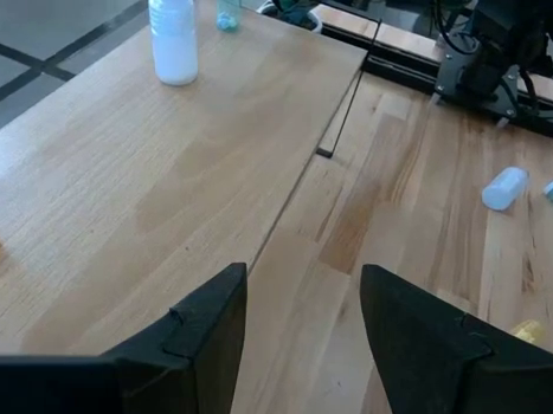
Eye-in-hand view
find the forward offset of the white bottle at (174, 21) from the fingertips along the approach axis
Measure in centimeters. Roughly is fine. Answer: Looks like 20 cm.
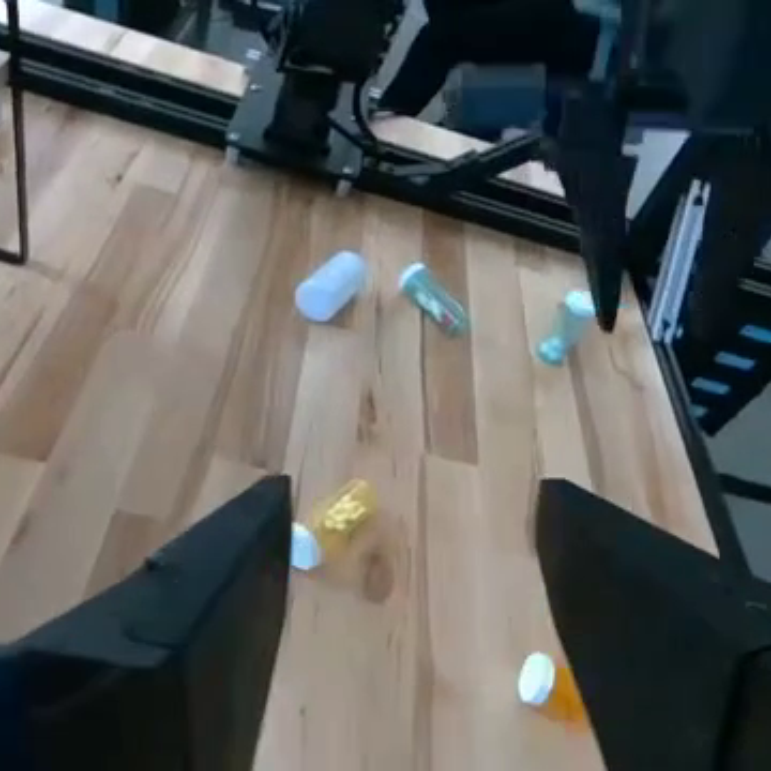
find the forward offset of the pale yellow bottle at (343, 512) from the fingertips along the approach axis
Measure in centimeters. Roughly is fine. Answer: Looks like 27 cm.
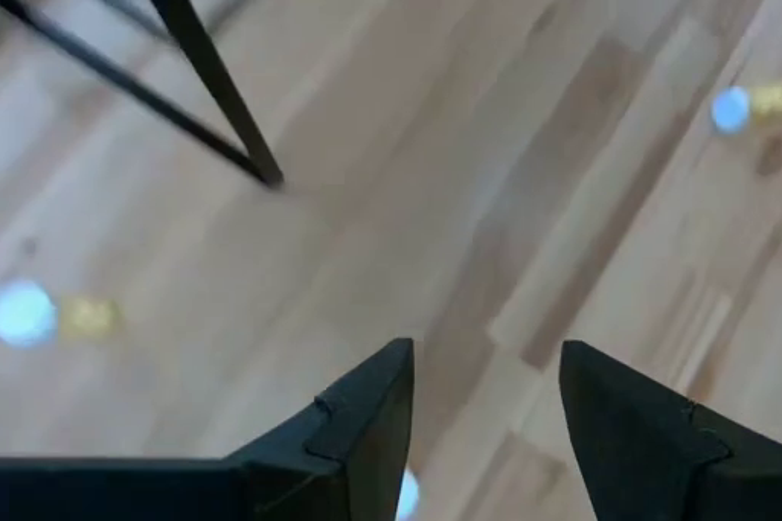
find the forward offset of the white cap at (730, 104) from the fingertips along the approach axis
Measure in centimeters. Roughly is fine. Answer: Looks like 26 cm.
